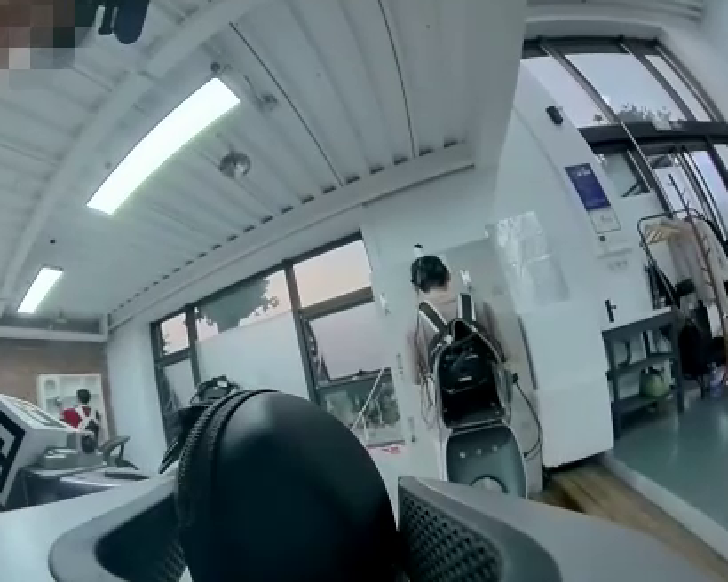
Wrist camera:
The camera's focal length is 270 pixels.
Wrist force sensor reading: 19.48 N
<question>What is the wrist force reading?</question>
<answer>The wrist force sensor reads 19.48 N.</answer>
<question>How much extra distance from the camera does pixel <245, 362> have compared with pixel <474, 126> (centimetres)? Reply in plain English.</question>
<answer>Behind pixel <474, 126>, at a greater camera distance, sits pixel <245, 362>, by 69cm.</answer>
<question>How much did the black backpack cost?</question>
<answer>The photo can't show what the backpack cost.</answer>
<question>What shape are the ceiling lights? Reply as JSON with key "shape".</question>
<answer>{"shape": "long rectangle"}</answer>
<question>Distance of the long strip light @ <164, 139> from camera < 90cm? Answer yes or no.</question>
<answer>No.</answer>
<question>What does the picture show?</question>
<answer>A wide-angle view of a white-walled room with ceiling lights and windows, where a person wearing a backpack faces the wall and a large rounded black object fills the foreground.</answer>
